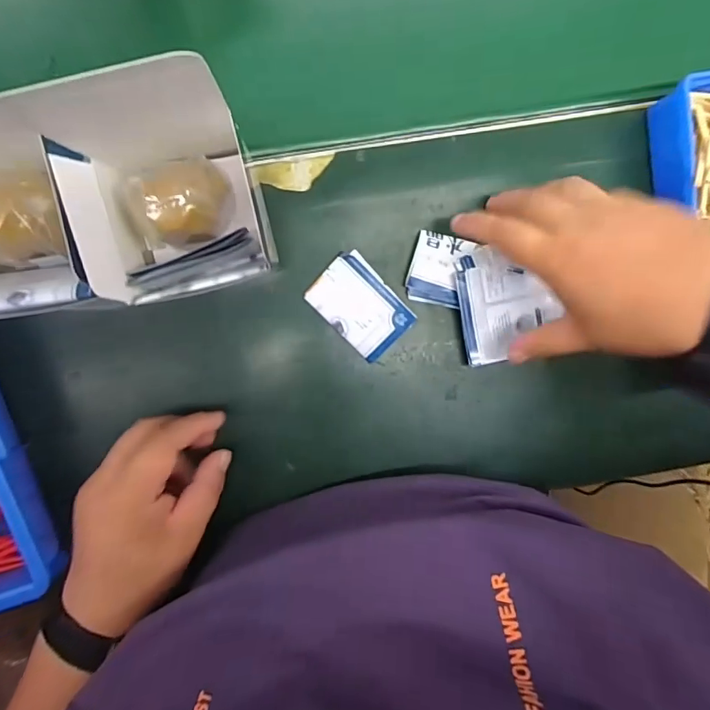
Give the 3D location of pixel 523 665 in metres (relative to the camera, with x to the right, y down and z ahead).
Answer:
(0.077, 0.143, 0.212)

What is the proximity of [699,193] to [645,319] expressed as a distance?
0.524 ft

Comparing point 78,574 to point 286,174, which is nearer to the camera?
point 78,574

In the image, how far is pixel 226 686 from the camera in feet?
0.749

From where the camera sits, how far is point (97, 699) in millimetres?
241

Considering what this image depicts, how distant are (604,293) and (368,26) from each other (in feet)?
1.008

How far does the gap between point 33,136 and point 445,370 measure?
0.334 meters

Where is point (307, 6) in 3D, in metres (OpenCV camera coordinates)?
(-0.038, -0.281, 0.372)

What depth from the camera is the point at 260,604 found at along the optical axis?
9.75 inches

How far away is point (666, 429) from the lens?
39.8 centimetres

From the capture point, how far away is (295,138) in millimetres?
432

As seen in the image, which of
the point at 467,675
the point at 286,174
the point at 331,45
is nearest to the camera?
the point at 467,675

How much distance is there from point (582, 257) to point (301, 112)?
0.287 metres

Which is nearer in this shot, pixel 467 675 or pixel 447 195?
pixel 467 675

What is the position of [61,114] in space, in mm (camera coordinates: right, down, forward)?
(-204, -167, 320)

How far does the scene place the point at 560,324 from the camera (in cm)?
30.2

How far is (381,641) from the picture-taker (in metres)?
0.236

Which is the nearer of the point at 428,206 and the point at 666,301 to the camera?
the point at 666,301

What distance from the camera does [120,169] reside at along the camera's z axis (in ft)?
1.242

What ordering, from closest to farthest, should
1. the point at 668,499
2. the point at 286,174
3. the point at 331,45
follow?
the point at 286,174 → the point at 331,45 → the point at 668,499

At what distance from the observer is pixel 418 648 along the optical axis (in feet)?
0.758

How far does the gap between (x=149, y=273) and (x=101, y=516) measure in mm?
161

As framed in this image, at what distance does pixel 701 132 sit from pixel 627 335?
189mm
